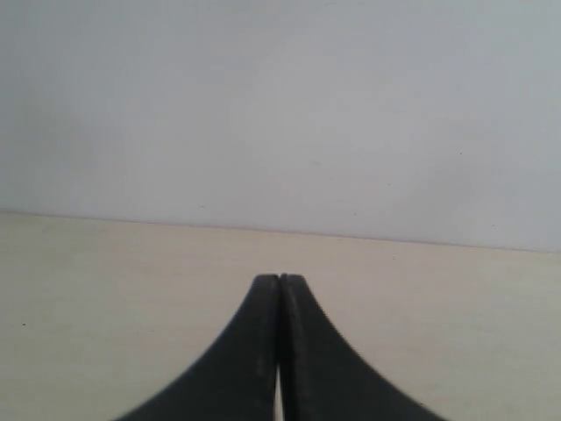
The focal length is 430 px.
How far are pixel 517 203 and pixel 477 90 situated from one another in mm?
220

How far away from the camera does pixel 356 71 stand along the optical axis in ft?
2.09

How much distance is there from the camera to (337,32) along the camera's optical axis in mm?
615

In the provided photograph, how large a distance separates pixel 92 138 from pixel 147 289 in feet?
0.84

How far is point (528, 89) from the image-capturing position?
0.67 metres

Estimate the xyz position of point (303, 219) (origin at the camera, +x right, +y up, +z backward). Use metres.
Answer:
(0.041, -0.048, -0.717)

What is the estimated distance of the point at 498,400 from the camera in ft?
1.38

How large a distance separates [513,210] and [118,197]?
658mm

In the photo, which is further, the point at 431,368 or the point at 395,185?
the point at 395,185

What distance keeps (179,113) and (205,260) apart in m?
0.22

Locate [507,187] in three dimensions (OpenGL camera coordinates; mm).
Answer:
(385, 6, -734)

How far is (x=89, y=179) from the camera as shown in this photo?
0.66m

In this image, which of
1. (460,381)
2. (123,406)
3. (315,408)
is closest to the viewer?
(315,408)

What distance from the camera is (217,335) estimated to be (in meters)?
0.46

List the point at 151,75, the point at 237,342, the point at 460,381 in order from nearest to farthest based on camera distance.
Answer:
1. the point at 237,342
2. the point at 460,381
3. the point at 151,75

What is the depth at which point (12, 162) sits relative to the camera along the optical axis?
0.64m

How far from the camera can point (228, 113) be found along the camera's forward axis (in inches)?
25.26

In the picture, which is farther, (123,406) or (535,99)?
(535,99)

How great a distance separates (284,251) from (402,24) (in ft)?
1.22

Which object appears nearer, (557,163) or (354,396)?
(354,396)

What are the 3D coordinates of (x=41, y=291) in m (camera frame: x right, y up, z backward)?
(-0.267, -0.113, -0.491)

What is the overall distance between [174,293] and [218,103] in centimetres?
27.9

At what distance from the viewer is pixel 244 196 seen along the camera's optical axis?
692mm
